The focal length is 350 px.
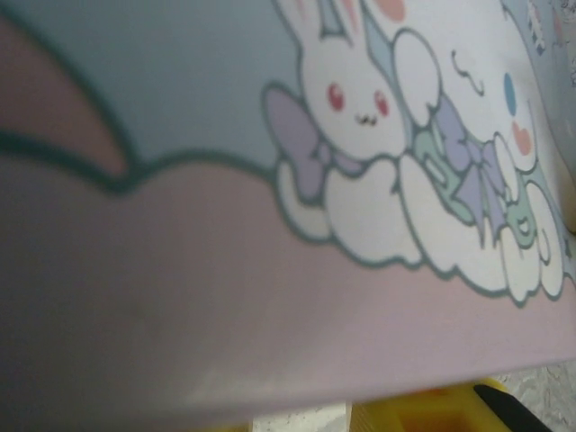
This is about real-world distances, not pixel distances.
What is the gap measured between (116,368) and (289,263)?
18mm

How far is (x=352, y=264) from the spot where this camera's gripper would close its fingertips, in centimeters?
6.0

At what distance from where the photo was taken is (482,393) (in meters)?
0.06

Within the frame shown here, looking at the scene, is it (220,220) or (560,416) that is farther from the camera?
(560,416)

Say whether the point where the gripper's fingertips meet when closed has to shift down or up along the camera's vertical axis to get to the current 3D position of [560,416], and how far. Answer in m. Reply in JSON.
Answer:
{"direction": "down", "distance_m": 0.125}

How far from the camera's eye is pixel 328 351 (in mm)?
36

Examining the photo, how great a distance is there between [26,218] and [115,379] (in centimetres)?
1.3

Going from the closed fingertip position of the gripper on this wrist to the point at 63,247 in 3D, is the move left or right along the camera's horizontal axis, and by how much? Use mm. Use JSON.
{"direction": "left", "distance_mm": 18}

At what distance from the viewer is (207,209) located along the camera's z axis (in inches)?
1.27

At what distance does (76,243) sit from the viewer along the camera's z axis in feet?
0.09

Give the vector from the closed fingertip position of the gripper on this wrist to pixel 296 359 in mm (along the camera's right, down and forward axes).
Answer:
(-1, -21, -59)

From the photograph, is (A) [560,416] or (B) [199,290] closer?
(B) [199,290]

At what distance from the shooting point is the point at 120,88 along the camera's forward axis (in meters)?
0.03

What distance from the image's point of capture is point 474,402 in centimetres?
5.8

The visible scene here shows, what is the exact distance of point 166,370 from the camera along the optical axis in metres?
0.03

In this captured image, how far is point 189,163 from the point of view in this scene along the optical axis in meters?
0.03

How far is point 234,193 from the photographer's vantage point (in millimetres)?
34

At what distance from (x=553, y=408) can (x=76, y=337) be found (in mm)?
359

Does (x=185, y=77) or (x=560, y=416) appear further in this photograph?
(x=560, y=416)

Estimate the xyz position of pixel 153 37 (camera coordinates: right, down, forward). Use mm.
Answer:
(-13, -16, 32)

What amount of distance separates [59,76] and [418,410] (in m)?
0.07

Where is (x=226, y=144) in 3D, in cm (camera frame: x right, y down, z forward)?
(-0.6, -0.7, 3.5)

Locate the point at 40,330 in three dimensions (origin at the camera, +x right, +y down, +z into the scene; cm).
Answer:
(-1.7, 0.8, 2.4)
